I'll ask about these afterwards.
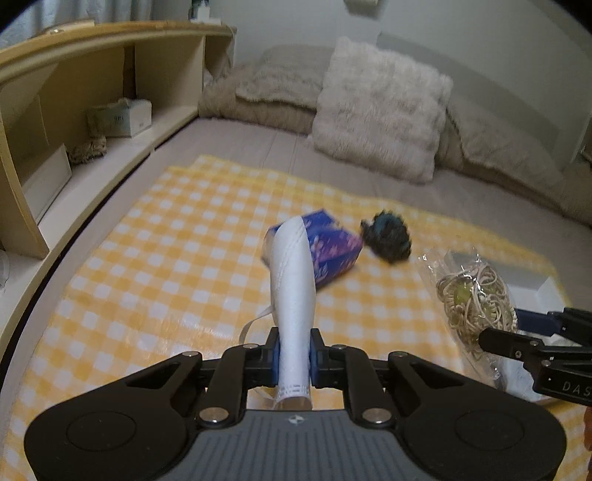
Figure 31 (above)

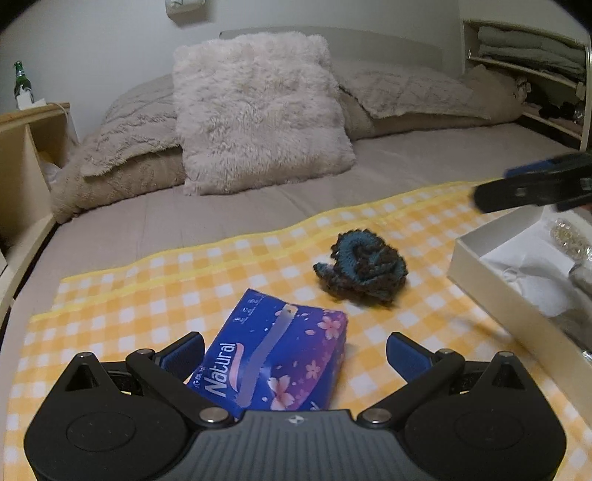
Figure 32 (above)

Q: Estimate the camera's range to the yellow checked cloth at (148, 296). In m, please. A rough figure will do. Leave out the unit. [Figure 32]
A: 0.29
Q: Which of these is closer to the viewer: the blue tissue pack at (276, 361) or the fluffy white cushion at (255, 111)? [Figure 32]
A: blue tissue pack
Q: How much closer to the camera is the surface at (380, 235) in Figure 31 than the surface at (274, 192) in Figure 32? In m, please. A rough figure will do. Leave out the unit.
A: 0.07
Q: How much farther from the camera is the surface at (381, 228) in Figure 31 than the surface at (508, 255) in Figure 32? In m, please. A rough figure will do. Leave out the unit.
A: 0.14
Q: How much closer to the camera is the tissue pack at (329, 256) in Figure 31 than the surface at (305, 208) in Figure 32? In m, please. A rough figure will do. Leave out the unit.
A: 0.08
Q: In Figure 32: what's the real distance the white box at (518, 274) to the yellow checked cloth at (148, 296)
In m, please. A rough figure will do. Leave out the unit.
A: 0.46
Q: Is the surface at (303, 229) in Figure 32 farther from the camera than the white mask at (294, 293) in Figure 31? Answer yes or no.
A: yes
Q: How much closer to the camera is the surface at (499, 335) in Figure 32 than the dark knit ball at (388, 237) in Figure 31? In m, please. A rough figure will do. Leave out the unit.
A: 0.21
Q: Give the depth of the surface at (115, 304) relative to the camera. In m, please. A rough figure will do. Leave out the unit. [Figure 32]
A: 0.28
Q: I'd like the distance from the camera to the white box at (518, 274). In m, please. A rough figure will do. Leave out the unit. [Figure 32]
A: 0.27
